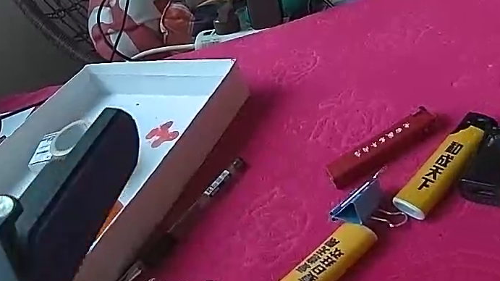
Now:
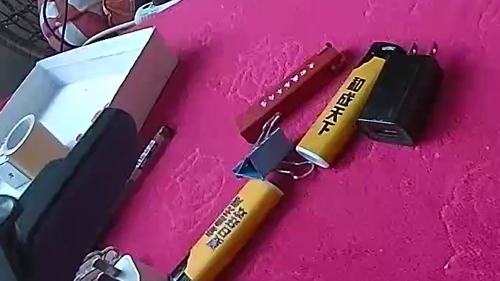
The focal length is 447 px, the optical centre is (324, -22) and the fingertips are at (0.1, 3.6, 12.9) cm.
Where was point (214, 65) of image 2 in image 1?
[290, 107]
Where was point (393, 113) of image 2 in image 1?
[492, 177]
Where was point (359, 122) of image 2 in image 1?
[459, 182]
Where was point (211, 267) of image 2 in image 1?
out of view
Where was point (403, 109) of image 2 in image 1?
out of view
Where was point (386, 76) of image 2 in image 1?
[483, 144]
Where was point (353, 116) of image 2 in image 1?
[452, 176]
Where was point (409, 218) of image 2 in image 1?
out of view
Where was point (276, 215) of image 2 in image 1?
[369, 258]
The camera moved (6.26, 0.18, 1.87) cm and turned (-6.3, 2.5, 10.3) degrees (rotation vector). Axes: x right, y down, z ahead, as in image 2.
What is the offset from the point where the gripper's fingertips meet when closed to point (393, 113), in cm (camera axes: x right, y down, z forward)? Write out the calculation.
In image 1: (492, 177)
Lens distortion: too large to triangulate
Depth by eye ≈ 19.6 cm
Right of the camera ≈ 3.2 cm
Down from the camera ≈ 6.1 cm
From the fingertips = (right, down, depth) - fingertips = (3.2, 6.1, 19.6) - (0.1, 3.6, 12.9) = (3.1, 2.5, 6.7) cm
Would the fingertips close on that exact spot? no
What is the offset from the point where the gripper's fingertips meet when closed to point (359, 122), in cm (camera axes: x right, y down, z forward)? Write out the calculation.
In image 1: (459, 182)
Lens distortion: too large to triangulate
Depth by eye ≈ 20.6 cm
Right of the camera ≈ 1.7 cm
Down from the camera ≈ 6.9 cm
From the fingertips = (right, down, depth) - fingertips = (1.7, 6.9, 20.6) - (0.1, 3.6, 12.9) = (1.6, 3.3, 7.7) cm
Would the fingertips close on that exact spot? no
